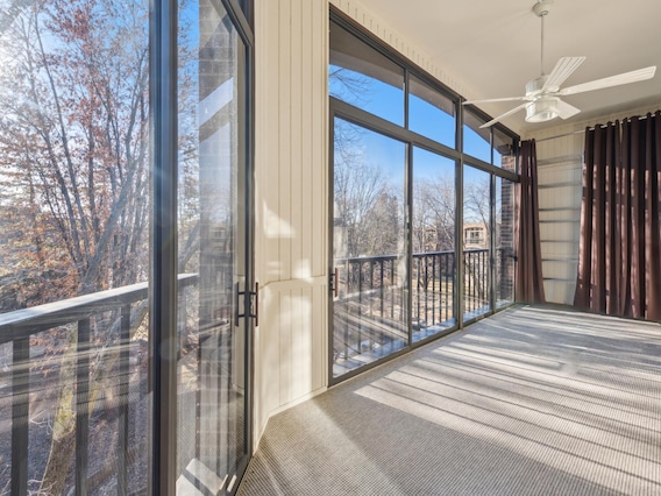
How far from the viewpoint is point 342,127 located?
273cm

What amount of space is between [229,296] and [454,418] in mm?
1699

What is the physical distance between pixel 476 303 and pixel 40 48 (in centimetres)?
512

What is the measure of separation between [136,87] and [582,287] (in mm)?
6227

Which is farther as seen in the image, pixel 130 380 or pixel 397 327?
pixel 397 327

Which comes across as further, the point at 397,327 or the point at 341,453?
the point at 397,327

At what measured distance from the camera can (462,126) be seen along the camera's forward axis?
411 cm

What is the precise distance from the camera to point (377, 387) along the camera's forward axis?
8.57 feet

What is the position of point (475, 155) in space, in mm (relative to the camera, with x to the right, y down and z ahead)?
(1999, -1275, 4450)

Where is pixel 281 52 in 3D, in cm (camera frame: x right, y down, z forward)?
(-32, -129, 215)

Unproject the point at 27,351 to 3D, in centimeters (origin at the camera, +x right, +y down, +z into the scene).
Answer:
(-58, 20, 63)

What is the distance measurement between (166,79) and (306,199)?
4.87 ft

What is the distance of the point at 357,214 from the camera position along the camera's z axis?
288cm

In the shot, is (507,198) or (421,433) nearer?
(421,433)

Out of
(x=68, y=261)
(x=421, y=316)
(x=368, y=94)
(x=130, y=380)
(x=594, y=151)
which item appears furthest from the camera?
(x=594, y=151)

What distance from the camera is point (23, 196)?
0.60 m

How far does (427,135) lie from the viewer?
358cm

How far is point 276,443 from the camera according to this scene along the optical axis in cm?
192

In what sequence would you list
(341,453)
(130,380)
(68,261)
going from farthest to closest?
(341,453) > (130,380) > (68,261)

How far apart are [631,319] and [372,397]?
449 centimetres

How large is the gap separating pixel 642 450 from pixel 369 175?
2565 mm

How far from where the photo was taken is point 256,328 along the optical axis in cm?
187

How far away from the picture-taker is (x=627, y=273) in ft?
15.2
